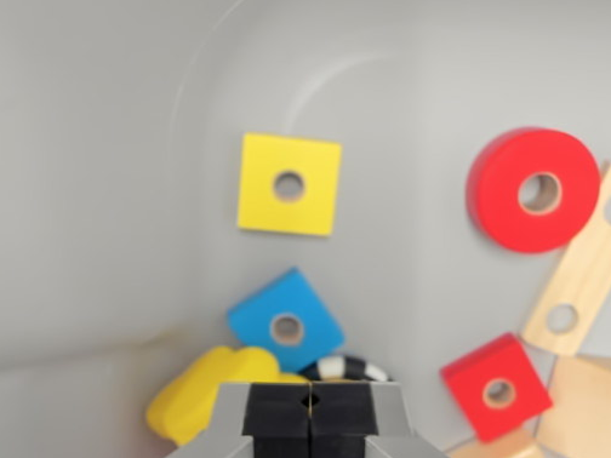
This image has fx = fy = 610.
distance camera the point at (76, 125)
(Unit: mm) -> ~167 millimeters
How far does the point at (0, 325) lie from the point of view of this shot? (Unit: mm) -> ~161 millimeters
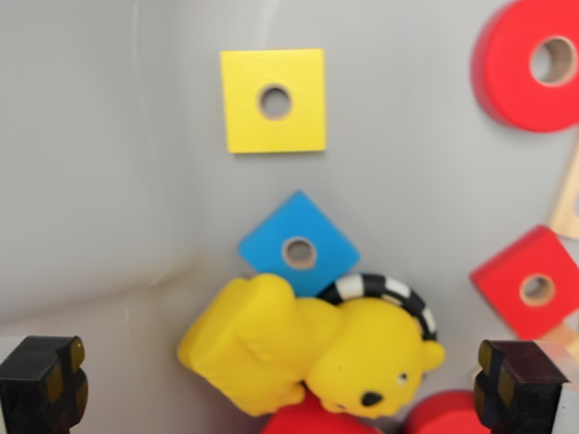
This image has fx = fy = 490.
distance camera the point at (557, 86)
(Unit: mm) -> ~166 millimeters
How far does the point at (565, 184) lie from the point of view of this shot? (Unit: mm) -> ~186 millimeters
